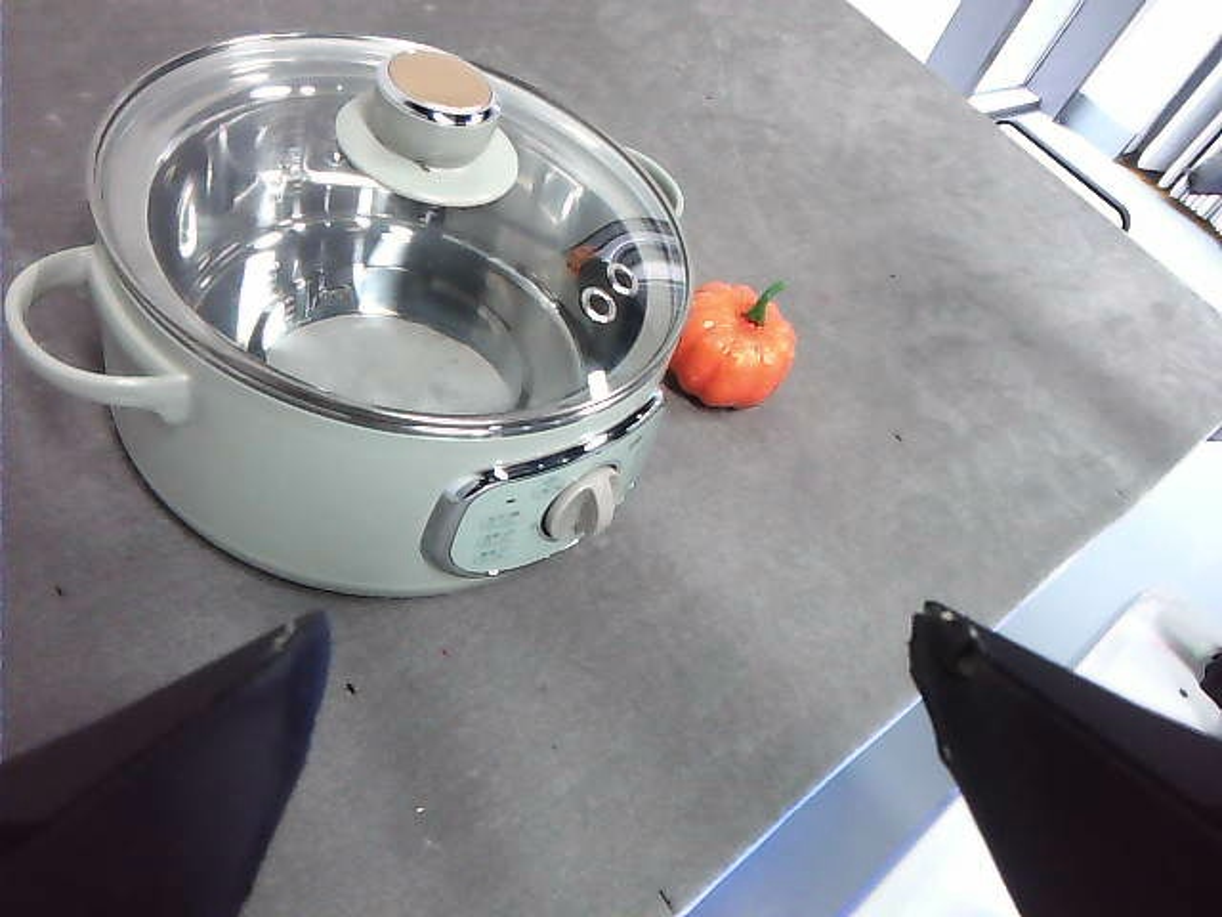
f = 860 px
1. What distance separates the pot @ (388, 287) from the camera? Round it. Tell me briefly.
About 48 cm from the camera.
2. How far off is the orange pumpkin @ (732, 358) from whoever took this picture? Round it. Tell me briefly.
52 cm, roughly.
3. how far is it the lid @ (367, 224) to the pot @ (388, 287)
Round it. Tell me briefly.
roughly 4 cm
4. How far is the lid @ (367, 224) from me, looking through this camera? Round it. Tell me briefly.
Maybe 45 cm.
